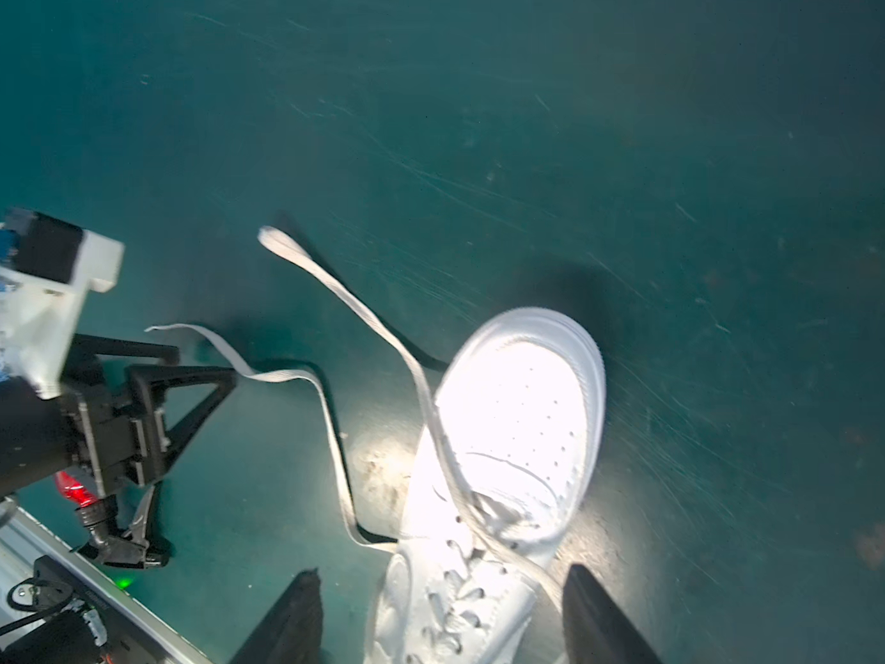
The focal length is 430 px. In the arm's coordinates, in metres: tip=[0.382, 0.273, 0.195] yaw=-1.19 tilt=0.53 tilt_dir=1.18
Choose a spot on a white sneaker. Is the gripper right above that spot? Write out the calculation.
White sneaker: at (514, 419)
Going straight down, the gripper lands at: (525, 428)
Error right in the image ≈ -0.006 m
Error up in the image ≈ 0.004 m
Image right, in the arm's axes = (cos(yaw), sin(yaw)) = (cos(-1.19), sin(-1.19)) = (0.372, -0.928)
Image up, in the arm's axes = (-sin(yaw), cos(yaw)) = (0.928, 0.372)
Move = error right × image right + error up × image up = -0.006 × (0.372, -0.928) + 0.004 × (0.928, 0.372) = (0.001, 0.007) m
New position = tip + move = (0.382, 0.273) + (0.001, 0.007) = (0.383, 0.280) m
Distance to move = √(0.001² + 0.007²) = 0.007 m
Lined up (within 0.02 m)? 0.007 < 0.02, so yes
